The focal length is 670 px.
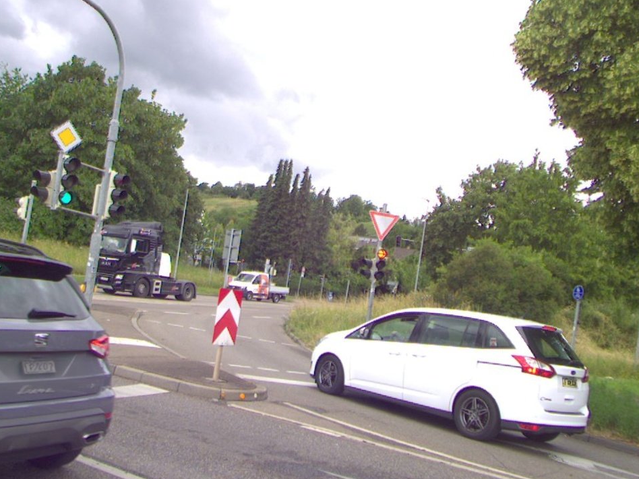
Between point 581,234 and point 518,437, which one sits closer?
point 518,437

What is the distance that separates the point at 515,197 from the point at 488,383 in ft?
118

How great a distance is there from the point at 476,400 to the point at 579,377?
137 centimetres

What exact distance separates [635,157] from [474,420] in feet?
14.1

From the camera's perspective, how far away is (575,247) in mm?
34285

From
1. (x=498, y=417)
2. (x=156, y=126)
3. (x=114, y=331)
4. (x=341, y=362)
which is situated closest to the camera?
(x=114, y=331)

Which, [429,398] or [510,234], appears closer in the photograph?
[429,398]

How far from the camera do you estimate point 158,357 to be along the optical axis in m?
11.2

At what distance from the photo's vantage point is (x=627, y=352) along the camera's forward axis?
27686 mm

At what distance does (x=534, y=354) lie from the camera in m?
8.51

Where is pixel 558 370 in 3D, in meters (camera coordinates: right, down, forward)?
(3.01, 1.61, 8.60)

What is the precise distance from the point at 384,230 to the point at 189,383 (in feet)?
34.3

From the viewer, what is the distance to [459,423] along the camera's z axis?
32.9ft

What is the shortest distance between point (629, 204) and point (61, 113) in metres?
51.2

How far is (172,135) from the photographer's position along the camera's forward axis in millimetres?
60558

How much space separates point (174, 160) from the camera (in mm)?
61848

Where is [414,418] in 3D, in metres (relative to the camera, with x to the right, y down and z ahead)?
(1.36, 2.51, 9.64)

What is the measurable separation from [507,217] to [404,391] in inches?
1093

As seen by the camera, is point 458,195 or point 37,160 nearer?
point 458,195

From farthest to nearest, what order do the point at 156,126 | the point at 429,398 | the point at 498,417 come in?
the point at 156,126 > the point at 429,398 > the point at 498,417

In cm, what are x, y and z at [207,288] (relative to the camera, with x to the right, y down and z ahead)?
(-971, 411, 5691)

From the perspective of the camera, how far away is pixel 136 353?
13.7 feet

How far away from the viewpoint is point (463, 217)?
148ft
